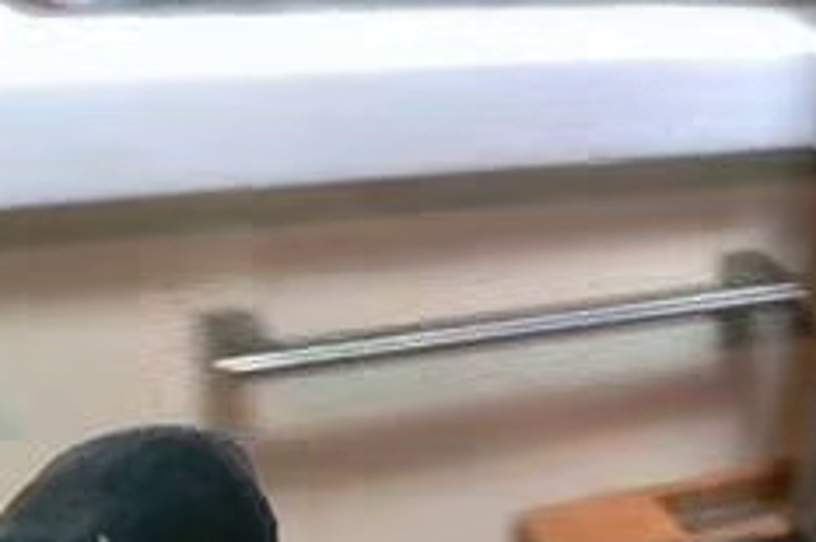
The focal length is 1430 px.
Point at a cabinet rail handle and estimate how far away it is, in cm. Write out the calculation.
Position in the image: (754, 284)
Opposite edges: (208, 349), (804, 286)
Size in the image = √((804 - 208)² + (349 - 286)²) = 599 px
Physical size ≈ 19.3 cm
Depth = focal length × physical size / size in the image = 1430 × 19.3 / 599 = 46.1 cm
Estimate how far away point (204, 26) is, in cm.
38.6
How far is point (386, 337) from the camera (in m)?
0.415
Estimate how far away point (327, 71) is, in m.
0.372
